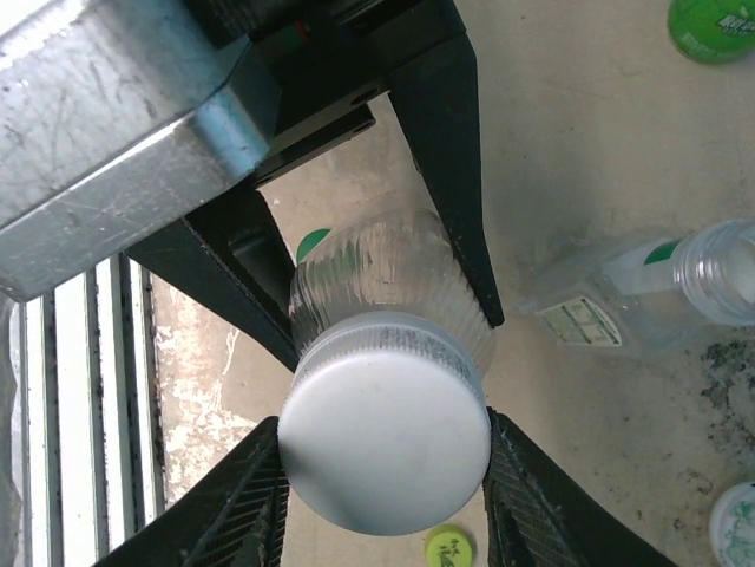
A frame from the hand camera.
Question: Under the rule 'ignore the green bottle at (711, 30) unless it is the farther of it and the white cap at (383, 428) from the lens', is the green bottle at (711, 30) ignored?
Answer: no

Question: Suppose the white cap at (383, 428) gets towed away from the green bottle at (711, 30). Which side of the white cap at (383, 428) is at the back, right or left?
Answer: right

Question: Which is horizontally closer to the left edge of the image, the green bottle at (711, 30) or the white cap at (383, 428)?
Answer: the white cap

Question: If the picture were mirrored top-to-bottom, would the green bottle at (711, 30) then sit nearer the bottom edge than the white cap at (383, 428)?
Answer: yes

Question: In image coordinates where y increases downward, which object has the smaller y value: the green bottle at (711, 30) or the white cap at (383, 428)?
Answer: the green bottle

